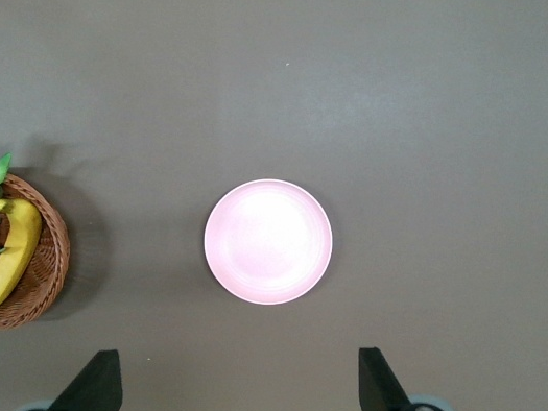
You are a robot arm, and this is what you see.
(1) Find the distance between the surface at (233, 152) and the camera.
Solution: 62.4 cm
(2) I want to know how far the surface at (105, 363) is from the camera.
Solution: 13.6 cm
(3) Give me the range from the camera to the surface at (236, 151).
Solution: 62.4 cm
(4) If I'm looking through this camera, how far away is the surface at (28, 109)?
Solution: 61.3 cm
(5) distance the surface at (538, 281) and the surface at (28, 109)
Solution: 85.1 cm
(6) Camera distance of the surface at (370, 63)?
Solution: 60.9 cm
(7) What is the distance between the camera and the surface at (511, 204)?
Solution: 63.8 cm
